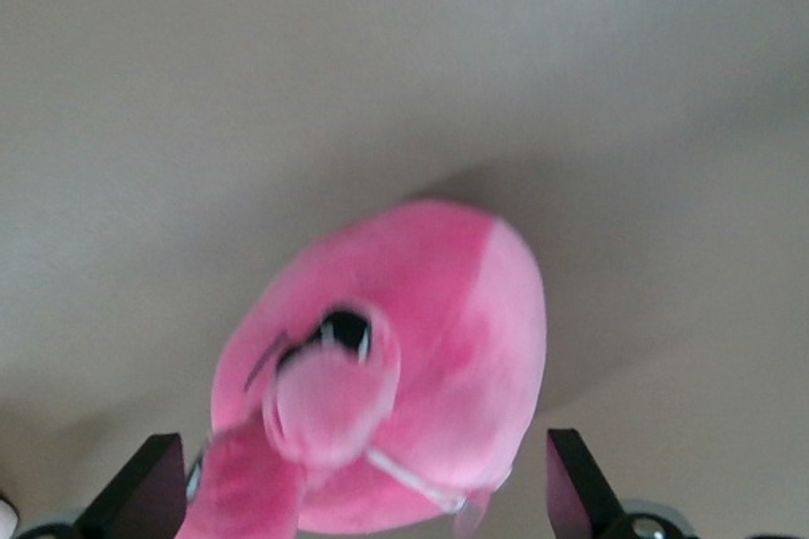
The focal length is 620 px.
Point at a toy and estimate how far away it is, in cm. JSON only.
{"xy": [376, 386], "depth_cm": 19.2}
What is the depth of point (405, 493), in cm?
24.9
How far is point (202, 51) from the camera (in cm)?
35.6
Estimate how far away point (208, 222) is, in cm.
38.4
